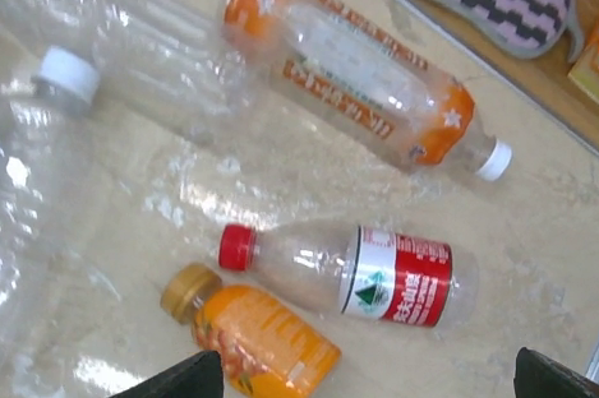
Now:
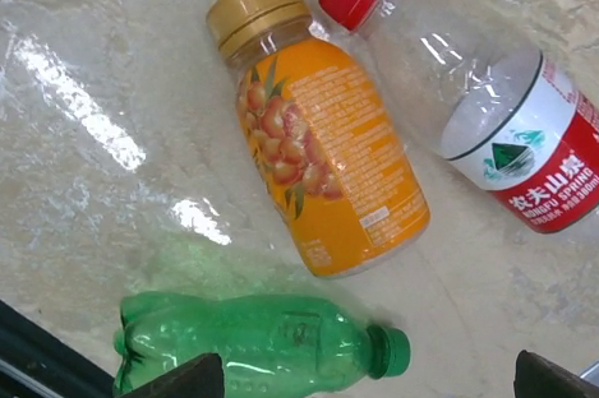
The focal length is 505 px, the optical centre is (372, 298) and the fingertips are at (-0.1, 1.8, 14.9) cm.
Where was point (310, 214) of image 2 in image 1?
[258, 387]
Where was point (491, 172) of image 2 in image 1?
[368, 308]
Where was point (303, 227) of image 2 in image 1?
[259, 397]
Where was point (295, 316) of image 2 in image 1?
out of view
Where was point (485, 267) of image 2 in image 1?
[427, 367]
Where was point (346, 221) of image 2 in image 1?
[278, 381]
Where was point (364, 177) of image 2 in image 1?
[280, 350]
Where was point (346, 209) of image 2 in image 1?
[276, 374]
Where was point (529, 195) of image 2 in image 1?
[400, 310]
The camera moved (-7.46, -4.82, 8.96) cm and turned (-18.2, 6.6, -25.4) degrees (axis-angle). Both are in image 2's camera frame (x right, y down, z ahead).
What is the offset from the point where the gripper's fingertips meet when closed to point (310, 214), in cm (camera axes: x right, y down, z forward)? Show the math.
Same point in image 1: (258, 387)
Lens distortion: small
With the camera's turn undone = (258, 387) rotated by (18.2, -6.6, 25.4) degrees = (202, 157)
Shift in x = 202 − 310 = -108 px
Pixels from centre = 202 − 372 = -170 px
Depth = (focal length × move right − pixels from centre × move ahead) ÷ shift = (505 × (-7.46) − (-170) × 8.96) ÷ (-108) = (-3767.3 − (-1523.2)) ÷ (-108) = -2244.1 ÷ (-108) = 20.8 cm
Right of the camera = (x − centre x) × depth ÷ focal length = (310 − 372) × 20.8 ÷ 505 = -2.6 cm
Down from the camera = (y − centre y) × depth ÷ focal length = (214 − 298) × 20.8 ÷ 505 = -3.5 cm
Offset = (right, down, depth) − fingertips = (-2.6, -3.5, 20.8) − (-0.1, 1.8, 14.9) = (-2.5, -5.3, 5.9) cm
Between the fingers? no
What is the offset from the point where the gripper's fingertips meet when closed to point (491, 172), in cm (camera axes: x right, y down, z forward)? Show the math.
Same point in image 1: (368, 308)
Lens distortion: small
With the camera's turn undone = (368, 308) rotated by (18.2, -6.6, 25.4) degrees = (342, 132)
Shift in x = 342 − 491 = -149 px
Pixels from centre = 342 − 372 = -30 px
Depth = (focal length × move right − pixels from centre × move ahead) ÷ shift = (505 × (-7.46) − (-30) × 8.96) ÷ (-149) = (-3767.3 − (-268.8)) ÷ (-149) = -3498.5 ÷ (-149) = 23.5 cm
Right of the camera = (x − centre x) × depth ÷ focal length = (491 − 372) × 23.5 ÷ 505 = 5.5 cm
Down from the camera = (y − centre y) × depth ÷ focal length = (172 − 298) × 23.5 ÷ 505 = -5.9 cm
Offset = (right, down, depth) − fingertips = (5.5, -5.9, 23.5) − (-0.1, 1.8, 14.9) = (5.6, -7.7, 8.6) cm
Between the fingers? no
